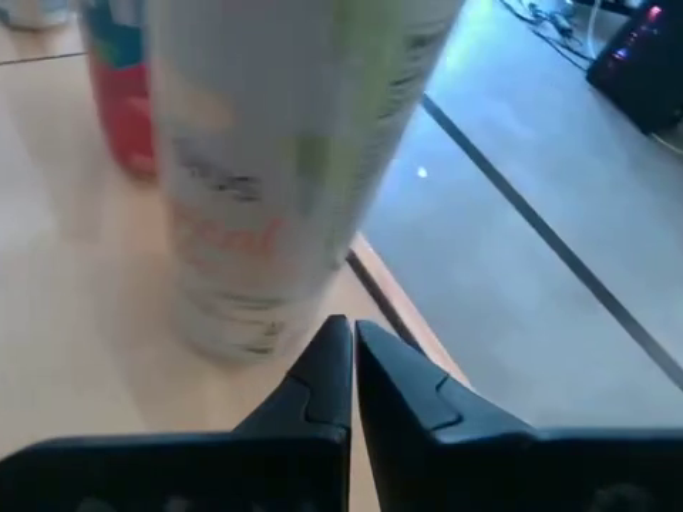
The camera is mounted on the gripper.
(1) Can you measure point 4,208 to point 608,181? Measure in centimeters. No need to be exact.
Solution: 223 cm.
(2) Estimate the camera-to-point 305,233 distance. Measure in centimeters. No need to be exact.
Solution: 12 cm.
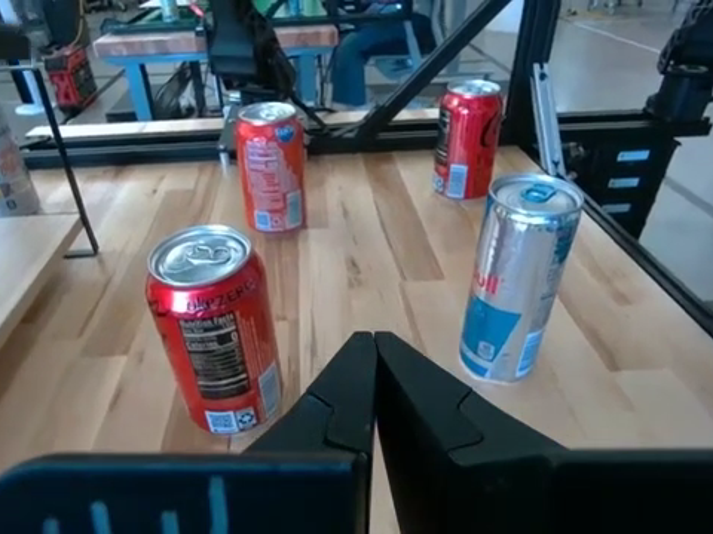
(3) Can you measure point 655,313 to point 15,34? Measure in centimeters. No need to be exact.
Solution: 49 cm.
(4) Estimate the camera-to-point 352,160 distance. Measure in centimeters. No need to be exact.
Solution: 66 cm.
